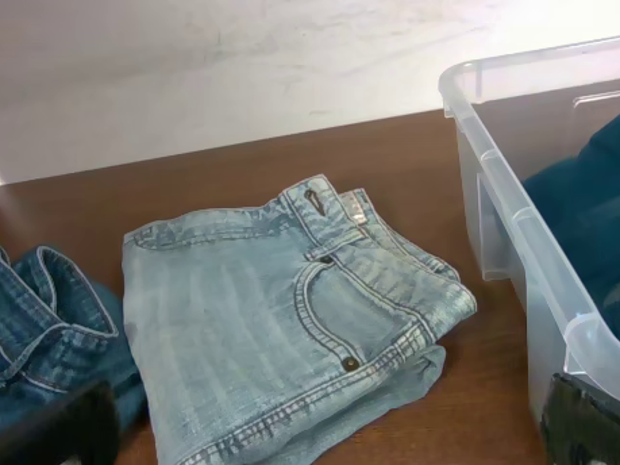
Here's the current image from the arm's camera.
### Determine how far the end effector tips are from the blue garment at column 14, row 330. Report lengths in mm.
301 mm

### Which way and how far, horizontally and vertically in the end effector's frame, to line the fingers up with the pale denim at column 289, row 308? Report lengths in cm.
left: 3 cm, down: 10 cm

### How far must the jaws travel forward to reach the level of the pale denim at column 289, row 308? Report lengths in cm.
18 cm

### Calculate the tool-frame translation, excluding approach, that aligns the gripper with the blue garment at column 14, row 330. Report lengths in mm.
left: 221 mm, down: 113 mm

